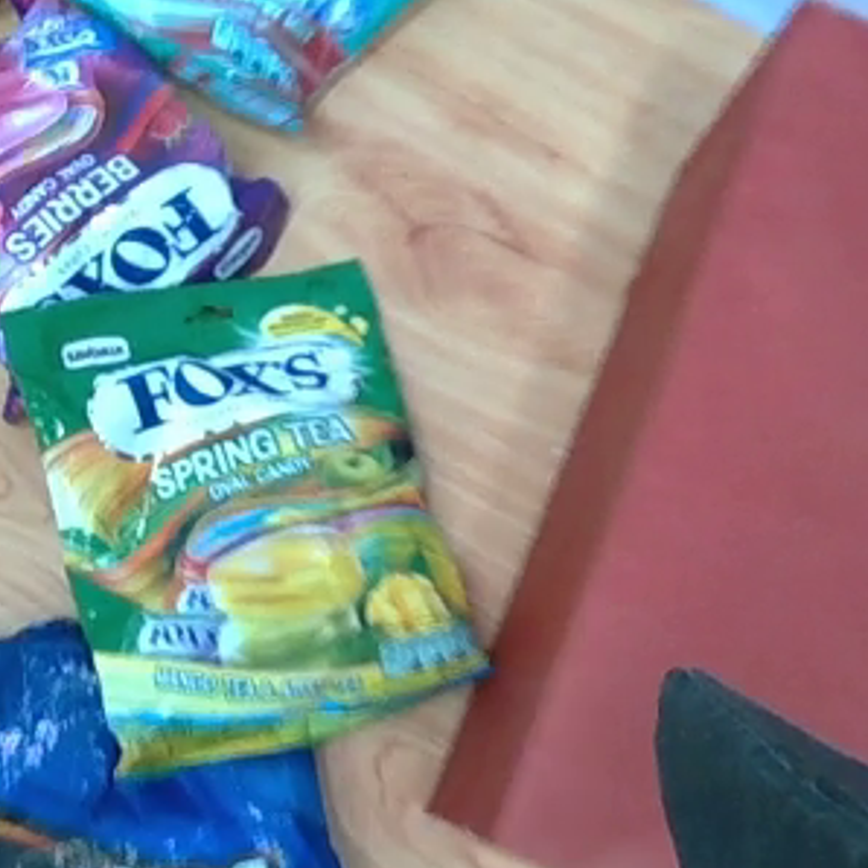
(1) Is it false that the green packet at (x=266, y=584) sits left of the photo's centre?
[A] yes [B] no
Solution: B
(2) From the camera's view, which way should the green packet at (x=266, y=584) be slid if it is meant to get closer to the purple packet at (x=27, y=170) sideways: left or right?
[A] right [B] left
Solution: B
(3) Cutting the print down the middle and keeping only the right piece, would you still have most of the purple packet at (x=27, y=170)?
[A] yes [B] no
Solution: B
